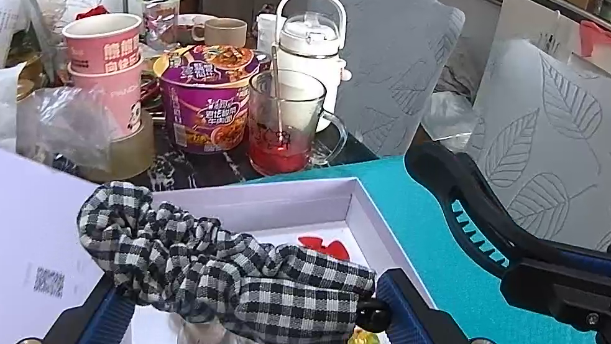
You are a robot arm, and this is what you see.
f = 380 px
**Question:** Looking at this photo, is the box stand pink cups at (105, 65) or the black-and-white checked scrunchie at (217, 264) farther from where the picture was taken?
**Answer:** My answer is the box stand pink cups.

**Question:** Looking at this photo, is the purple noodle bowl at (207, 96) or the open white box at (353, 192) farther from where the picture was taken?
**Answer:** My answer is the purple noodle bowl.

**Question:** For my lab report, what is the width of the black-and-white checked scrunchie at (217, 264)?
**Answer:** Best guess: 2.6 centimeters.

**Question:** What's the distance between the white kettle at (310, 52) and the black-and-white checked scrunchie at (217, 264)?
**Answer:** About 41.6 centimeters apart.

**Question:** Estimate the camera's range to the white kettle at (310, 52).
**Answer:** 46.9 centimeters or so.

